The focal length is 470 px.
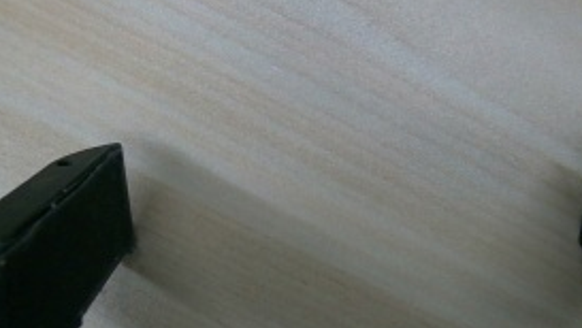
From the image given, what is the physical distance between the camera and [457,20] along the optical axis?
10.0cm

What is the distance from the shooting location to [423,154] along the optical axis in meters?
0.10

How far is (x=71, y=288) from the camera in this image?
7.0 cm

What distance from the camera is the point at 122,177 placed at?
3.28 inches

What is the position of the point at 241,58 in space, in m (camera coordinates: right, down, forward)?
(-0.011, -0.023, 0.102)

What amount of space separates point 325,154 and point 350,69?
0.02 meters

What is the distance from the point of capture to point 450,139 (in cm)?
9.8

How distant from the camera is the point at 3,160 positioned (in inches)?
4.04

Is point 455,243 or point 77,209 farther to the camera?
point 455,243

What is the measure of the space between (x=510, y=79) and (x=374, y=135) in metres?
0.03

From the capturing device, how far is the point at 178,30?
10.3 centimetres

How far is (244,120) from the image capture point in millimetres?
100

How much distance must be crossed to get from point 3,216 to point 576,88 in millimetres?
108

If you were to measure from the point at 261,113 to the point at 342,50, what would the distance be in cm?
2.3

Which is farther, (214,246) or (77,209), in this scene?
(214,246)

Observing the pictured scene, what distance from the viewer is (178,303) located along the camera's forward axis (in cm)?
9.8

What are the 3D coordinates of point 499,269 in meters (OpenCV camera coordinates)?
(0.043, 0.022, 0.095)

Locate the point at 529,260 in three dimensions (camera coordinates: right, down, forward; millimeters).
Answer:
(50, 20, 95)

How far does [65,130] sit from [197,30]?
0.118 ft

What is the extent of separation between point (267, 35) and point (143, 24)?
0.03m
